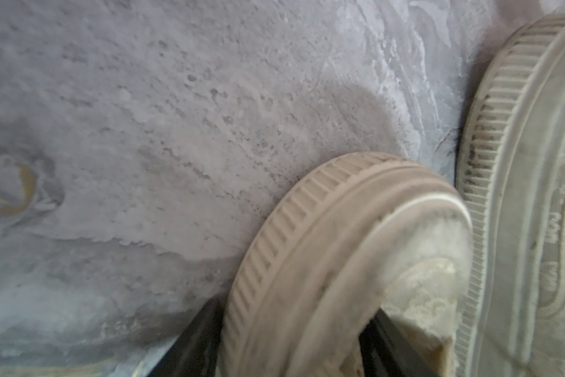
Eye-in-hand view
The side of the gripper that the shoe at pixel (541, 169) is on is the right.
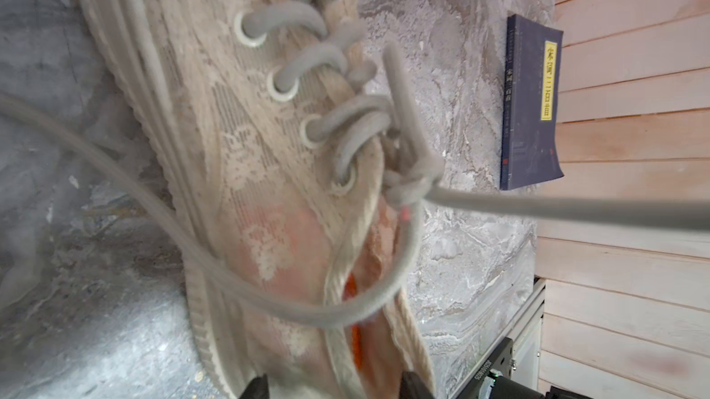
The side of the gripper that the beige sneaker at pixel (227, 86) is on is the left.
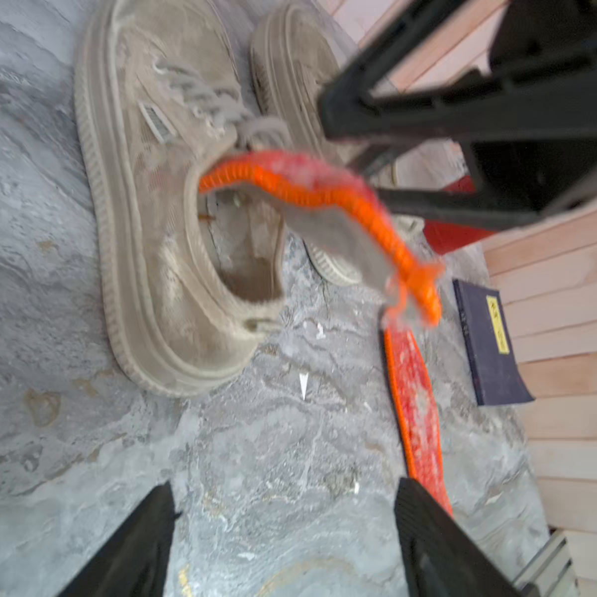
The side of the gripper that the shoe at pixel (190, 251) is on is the left.
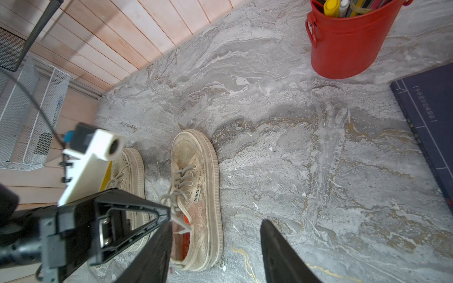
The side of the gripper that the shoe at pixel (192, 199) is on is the left.
